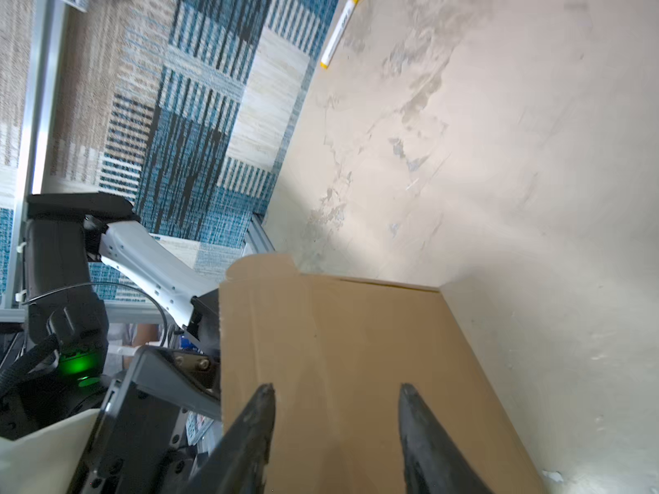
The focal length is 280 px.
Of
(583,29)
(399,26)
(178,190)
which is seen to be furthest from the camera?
(178,190)

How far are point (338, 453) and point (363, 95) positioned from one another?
41.3cm

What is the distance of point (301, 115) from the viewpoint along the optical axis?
56.9cm

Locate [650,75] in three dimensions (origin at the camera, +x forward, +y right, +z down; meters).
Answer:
(0.167, 0.200, -0.100)

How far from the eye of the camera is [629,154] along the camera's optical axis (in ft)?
0.559

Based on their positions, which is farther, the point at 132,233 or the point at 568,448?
the point at 132,233

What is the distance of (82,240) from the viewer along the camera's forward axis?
1.257 ft

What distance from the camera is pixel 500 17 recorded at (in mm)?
253

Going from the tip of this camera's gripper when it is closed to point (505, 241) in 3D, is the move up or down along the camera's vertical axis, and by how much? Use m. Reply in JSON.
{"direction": "up", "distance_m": 0.054}

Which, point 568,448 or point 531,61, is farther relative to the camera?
point 531,61

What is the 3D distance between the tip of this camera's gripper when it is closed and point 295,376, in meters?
0.049

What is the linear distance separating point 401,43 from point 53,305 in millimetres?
484

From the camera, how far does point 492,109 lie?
0.809ft

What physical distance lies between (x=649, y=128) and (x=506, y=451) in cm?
21.1

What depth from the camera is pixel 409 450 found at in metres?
0.080

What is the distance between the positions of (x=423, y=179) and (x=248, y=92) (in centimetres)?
46.3

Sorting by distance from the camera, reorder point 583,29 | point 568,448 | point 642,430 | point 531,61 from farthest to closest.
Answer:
point 531,61 > point 583,29 > point 568,448 > point 642,430

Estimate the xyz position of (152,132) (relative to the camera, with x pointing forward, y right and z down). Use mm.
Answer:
(551, -347, -211)

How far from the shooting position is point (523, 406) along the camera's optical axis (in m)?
0.197

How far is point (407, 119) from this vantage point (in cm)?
33.0

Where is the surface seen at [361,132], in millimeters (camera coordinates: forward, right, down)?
(397, 47, -154)

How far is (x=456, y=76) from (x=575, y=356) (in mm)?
257

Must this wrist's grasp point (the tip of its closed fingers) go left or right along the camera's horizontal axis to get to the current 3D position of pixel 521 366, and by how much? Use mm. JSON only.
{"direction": "right", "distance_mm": 139}

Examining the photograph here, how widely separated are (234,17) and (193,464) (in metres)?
0.641

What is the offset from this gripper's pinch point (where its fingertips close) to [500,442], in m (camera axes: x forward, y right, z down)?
(0.090, 0.113, 0.073)

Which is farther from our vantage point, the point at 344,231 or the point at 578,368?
the point at 344,231

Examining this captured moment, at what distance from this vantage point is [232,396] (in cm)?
12.4
